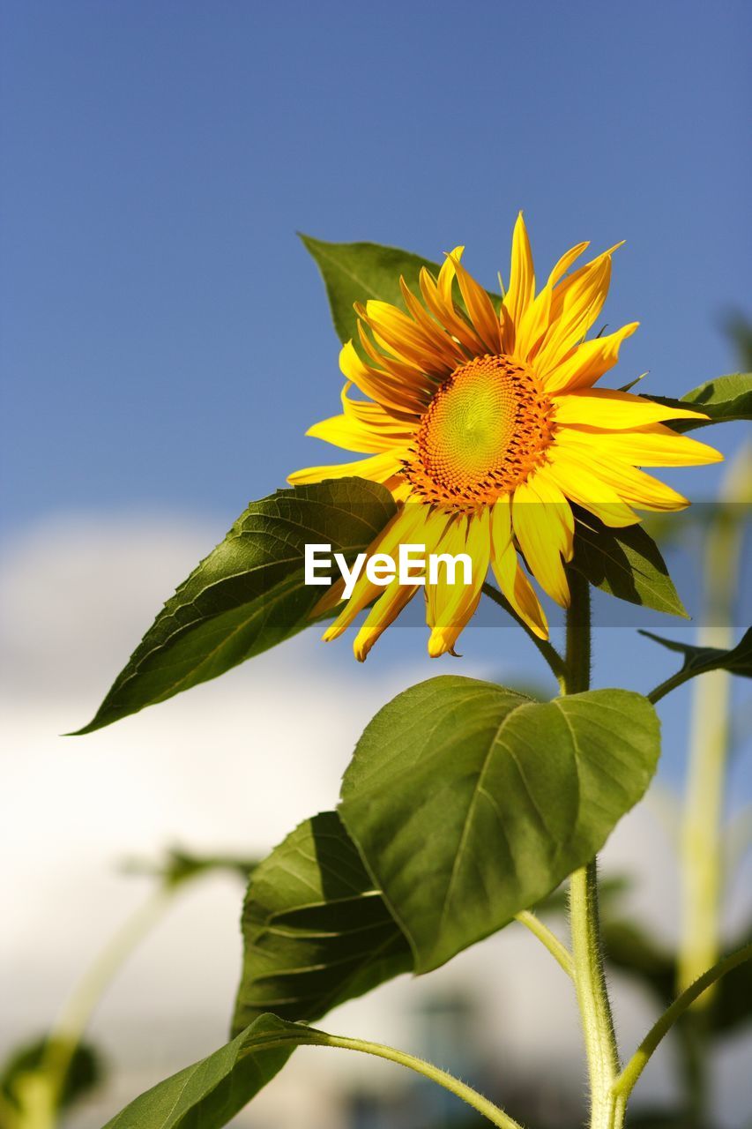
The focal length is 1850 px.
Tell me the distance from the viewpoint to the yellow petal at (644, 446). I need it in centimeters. 57.0 cm.
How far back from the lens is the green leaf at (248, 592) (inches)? 22.6 in.
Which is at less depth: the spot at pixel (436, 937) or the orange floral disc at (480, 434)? The spot at pixel (436, 937).
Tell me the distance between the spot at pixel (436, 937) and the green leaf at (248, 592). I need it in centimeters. 14.9 cm.
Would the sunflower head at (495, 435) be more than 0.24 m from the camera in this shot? Yes.
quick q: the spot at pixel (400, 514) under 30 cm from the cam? No.
